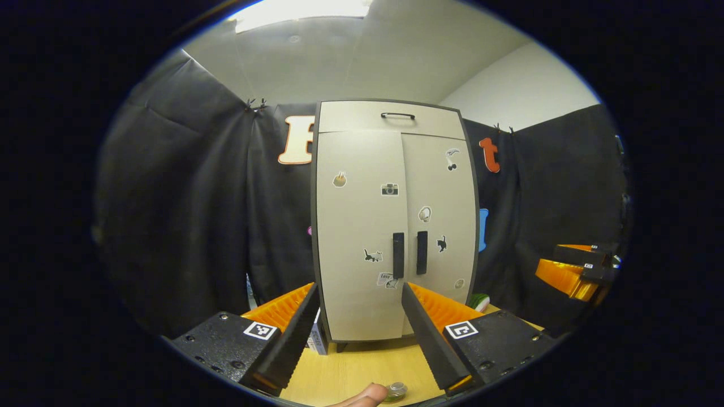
From the camera's viewpoint, the closer of the point at column 421, row 312 and the point at column 492, row 229 is the point at column 421, row 312.
Relative to the camera, the point at column 367, row 337 sits at a depth of 44.9 centimetres.
Relative to the camera, the point at column 343, row 135 sits at a depth of 48.6 centimetres.
Taking depth into account, the point at column 492, row 229 and the point at column 341, row 246 are 91.8 centimetres apart.
The distance from the camera to the point at column 313, row 160 is 49.5 centimetres.
The range from the camera to the point at column 341, row 246 is 46.0 centimetres.
